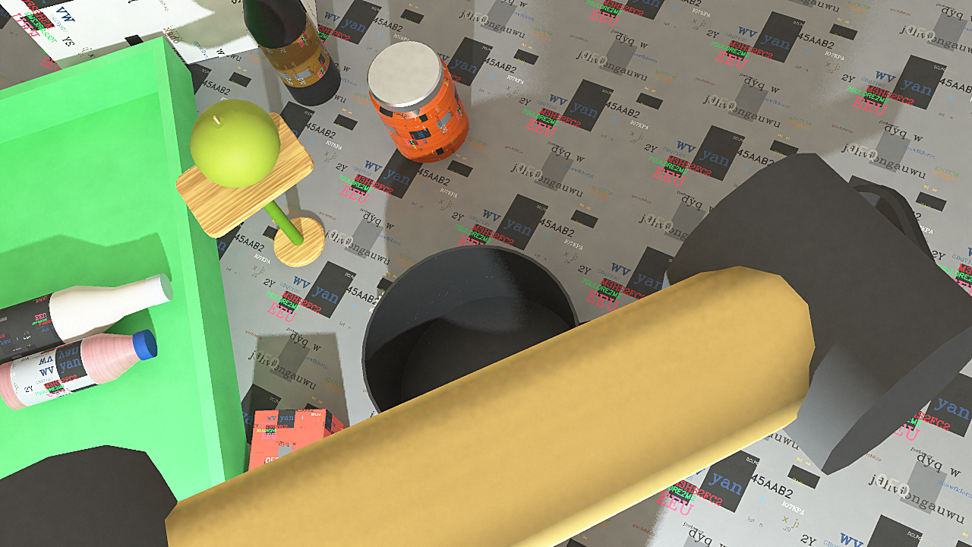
What's the z-distance of the spot at x=17, y=17 from the camera? A rough figure will do.
It's 130 centimetres away.
Which is nearer to us in this shot, the spot at x=201, y=263 or the spot at x=885, y=234?
It's the spot at x=885, y=234.
Tell me the distance from the viewpoint to the bottle seen at x=72, y=367. A rough figure will do.
I'd say 122 centimetres.
Could you figure out which of the jar seen at x=418, y=101 and the spot at x=856, y=222 is farther away?
That would be the jar seen at x=418, y=101.
How far does the camera sit from the spot at x=145, y=258? A rough figure will do.
That's 132 centimetres.
Quick check: how far is the spot at x=145, y=258 from the spot at x=626, y=329? A rough figure will do.
That's roughly 91 centimetres.
